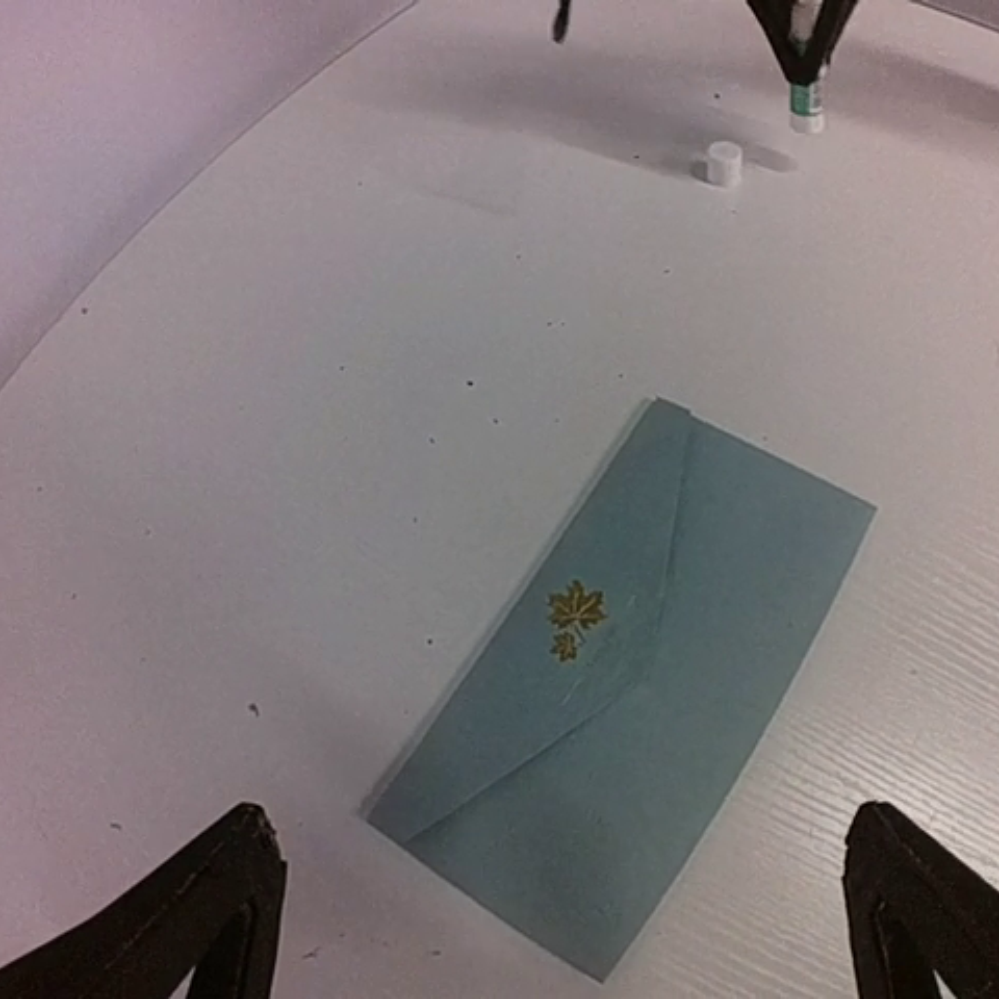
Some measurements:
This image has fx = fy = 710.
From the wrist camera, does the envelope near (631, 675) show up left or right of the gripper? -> right
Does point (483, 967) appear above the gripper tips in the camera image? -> no
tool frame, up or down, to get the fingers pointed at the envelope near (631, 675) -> down
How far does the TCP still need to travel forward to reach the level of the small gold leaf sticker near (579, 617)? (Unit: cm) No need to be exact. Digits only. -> 17
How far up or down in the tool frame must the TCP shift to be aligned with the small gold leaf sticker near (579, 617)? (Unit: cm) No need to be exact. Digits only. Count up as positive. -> -8
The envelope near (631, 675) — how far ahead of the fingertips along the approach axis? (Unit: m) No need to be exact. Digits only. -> 0.15
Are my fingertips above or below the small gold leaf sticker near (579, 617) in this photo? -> below
